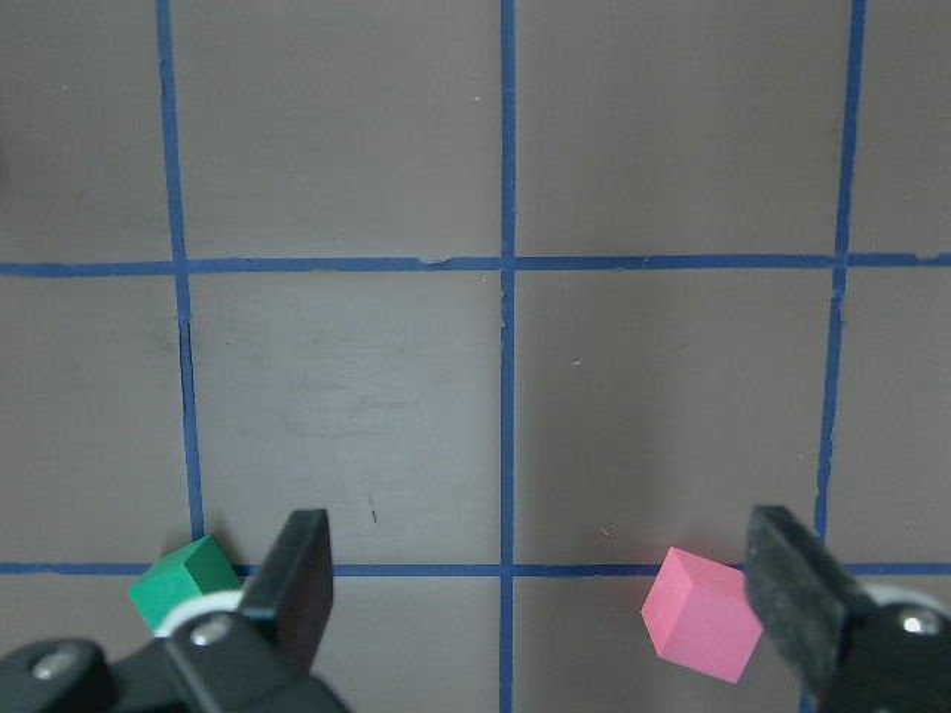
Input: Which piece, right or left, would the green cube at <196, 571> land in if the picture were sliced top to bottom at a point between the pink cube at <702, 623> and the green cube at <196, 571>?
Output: left
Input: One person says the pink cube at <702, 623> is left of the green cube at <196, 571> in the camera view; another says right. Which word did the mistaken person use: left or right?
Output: left
